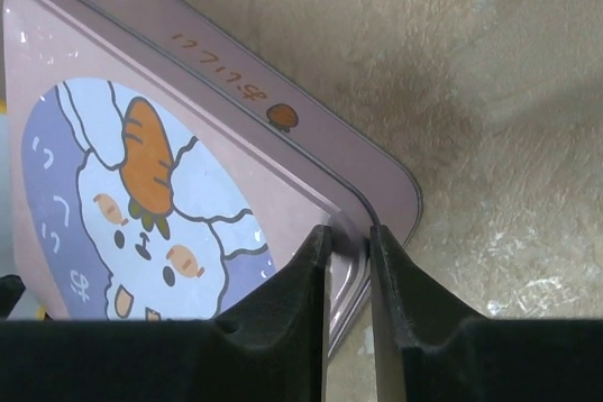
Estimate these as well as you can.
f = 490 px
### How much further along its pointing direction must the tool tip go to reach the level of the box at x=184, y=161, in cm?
3.4 cm.

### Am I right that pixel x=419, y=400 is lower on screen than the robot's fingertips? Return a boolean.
True.

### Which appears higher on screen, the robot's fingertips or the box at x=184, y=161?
The box at x=184, y=161.

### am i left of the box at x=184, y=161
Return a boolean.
False

